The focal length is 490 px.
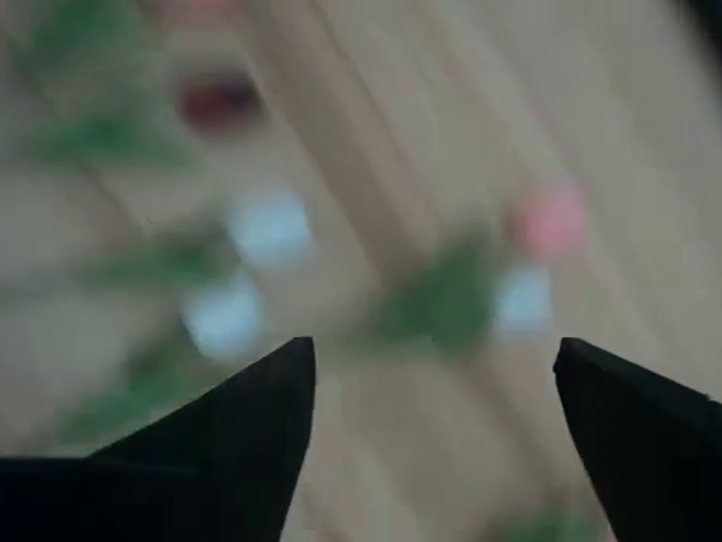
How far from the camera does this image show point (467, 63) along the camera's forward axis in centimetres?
29.8

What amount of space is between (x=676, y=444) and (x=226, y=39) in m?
0.299

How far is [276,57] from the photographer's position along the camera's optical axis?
0.952 ft

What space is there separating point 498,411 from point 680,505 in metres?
0.256

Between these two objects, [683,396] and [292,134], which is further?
[292,134]

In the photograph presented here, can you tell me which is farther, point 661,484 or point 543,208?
point 543,208

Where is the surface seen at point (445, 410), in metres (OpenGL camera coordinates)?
(0.054, -0.088, -0.307)

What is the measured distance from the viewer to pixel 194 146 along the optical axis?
290 mm

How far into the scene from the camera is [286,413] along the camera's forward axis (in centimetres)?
8.5

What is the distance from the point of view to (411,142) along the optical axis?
298 millimetres

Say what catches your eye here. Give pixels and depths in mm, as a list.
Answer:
- white heads (273,229): 294 mm

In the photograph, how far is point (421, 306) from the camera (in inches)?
11.91

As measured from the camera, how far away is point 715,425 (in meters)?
0.062

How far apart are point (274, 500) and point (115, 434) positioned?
255mm

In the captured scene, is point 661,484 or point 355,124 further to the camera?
point 355,124

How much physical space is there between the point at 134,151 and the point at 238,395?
0.253 metres

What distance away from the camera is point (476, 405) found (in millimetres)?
308

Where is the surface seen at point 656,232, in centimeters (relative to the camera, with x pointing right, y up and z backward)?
(19.8, 2.6, -31.2)
